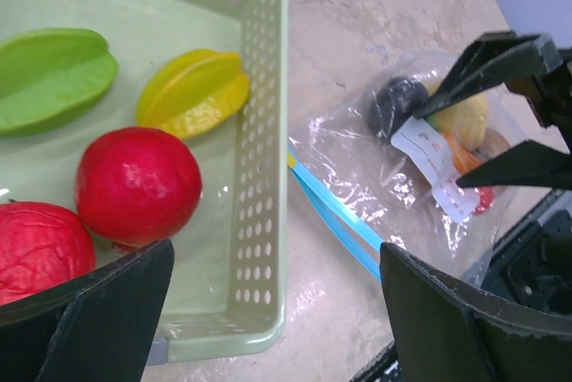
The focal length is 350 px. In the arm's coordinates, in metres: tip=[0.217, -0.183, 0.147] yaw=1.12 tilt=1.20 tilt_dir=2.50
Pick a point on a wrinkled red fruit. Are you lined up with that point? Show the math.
Wrinkled red fruit: pixel (22, 249)
Going straight down, the gripper lands at: (203, 272)
Gap right in the image ~ -0.105 m
Gap up in the image ~ 0.001 m
Image right, in the arm's axes = (cos(yaw), sin(yaw)) = (cos(1.12), sin(1.12)) = (0.436, 0.900)
Image up, in the arm's axes = (-sin(yaw), cos(yaw)) = (-0.900, 0.436)
Move = gap right * image right + gap up * image up = -0.105 * (0.436, 0.900) + 0.001 * (-0.900, 0.436) = (-0.047, -0.094) m
Target = tip + move = (0.217, -0.183) + (-0.047, -0.094) = (0.170, -0.277) m
Distance to move = sqrt((-0.047)**2 + (-0.094)**2) = 0.105 m
Lined up (within 0.02 m)? 0.105 >= 0.02, so no
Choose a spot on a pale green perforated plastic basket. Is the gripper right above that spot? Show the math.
Pale green perforated plastic basket: pixel (243, 270)
Going straight down, the gripper lands at: (203, 272)
Gap right in the image ~ 0.022 m
Gap up in the image ~ 0.000 m
Image right, in the arm's axes = (cos(yaw), sin(yaw)) = (cos(1.12), sin(1.12)) = (0.436, 0.900)
Image up, in the arm's axes = (-sin(yaw), cos(yaw)) = (-0.900, 0.436)
Move = gap right * image right + gap up * image up = 0.022 * (0.436, 0.900) + 0.000 * (-0.900, 0.436) = (0.010, 0.020) m
Target = tip + move = (0.217, -0.183) + (0.010, 0.020) = (0.227, -0.163) m
Distance to move = sqrt(0.010**2 + 0.020**2) = 0.022 m
Lined up (within 0.02 m)? 0.022 >= 0.02, so no
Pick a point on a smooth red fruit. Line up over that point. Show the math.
Smooth red fruit: pixel (138, 179)
Going straight down, the gripper lands at: (203, 272)
Gap right in the image ~ -0.056 m
Gap up in the image ~ 0.041 m
Image right, in the arm's axes = (cos(yaw), sin(yaw)) = (cos(1.12), sin(1.12)) = (0.436, 0.900)
Image up, in the arm's axes = (-sin(yaw), cos(yaw)) = (-0.900, 0.436)
Move = gap right * image right + gap up * image up = -0.056 * (0.436, 0.900) + 0.041 * (-0.900, 0.436) = (-0.061, -0.033) m
Target = tip + move = (0.217, -0.183) + (-0.061, -0.033) = (0.156, -0.216) m
Distance to move = sqrt((-0.061)**2 + (-0.033)**2) = 0.069 m
Lined up before the move (within 0.02 m)? 0.069 >= 0.02, so no
